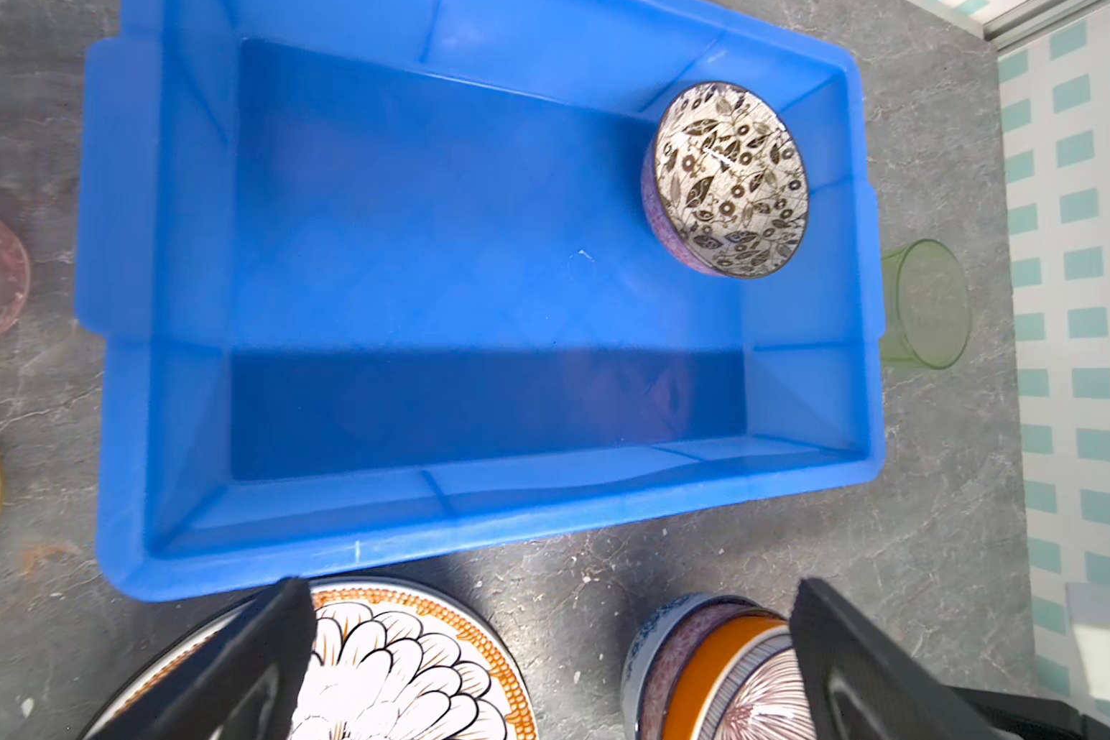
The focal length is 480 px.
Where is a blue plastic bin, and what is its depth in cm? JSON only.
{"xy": [164, 215], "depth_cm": 16.1}
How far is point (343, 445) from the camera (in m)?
0.26
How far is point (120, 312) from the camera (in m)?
0.15
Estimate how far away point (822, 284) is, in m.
0.31
